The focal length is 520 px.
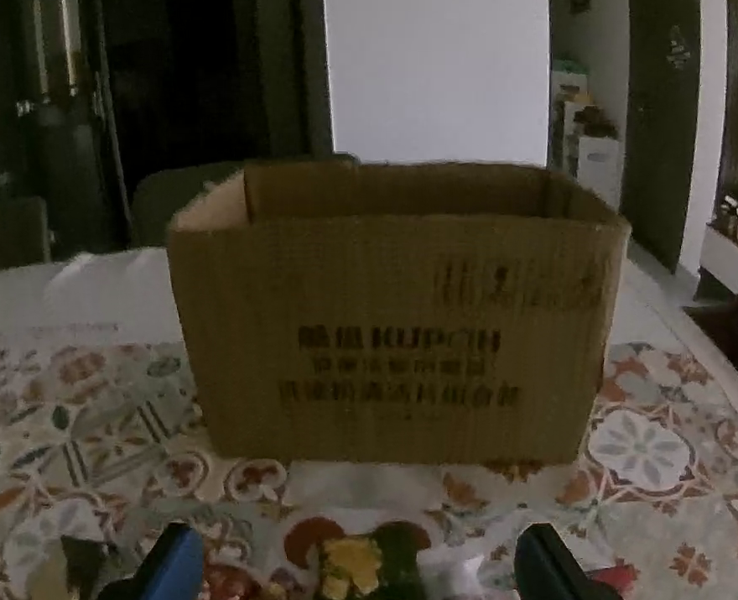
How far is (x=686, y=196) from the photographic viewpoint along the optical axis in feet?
7.790

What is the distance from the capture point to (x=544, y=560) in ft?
0.297

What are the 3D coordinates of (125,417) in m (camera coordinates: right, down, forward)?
(-0.184, 0.083, 0.352)

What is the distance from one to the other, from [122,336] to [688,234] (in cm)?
270.9

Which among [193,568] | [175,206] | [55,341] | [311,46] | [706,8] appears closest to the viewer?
[193,568]

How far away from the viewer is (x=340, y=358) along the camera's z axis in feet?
0.873

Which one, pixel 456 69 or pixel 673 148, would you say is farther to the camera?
pixel 673 148

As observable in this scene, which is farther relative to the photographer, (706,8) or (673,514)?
(706,8)

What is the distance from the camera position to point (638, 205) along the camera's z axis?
9.793 ft

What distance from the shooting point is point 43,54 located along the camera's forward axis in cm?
138.5

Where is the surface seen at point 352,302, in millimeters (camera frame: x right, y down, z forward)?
(-8, 1, 251)

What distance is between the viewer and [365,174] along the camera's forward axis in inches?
14.36

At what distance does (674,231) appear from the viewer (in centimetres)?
253.4

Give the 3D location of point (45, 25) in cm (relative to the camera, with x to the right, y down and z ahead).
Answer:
(-107.4, -100.0, 134.0)

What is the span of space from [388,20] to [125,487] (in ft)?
4.299

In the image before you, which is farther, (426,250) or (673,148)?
(673,148)

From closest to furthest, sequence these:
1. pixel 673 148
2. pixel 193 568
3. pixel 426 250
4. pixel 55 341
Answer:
pixel 193 568 < pixel 426 250 < pixel 55 341 < pixel 673 148

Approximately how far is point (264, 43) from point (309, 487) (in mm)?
1469

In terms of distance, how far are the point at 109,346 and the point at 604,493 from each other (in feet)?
1.453

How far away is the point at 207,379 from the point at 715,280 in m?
2.474

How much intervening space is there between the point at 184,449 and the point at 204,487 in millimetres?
42

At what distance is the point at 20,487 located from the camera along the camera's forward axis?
28.0 cm

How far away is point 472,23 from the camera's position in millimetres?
1236
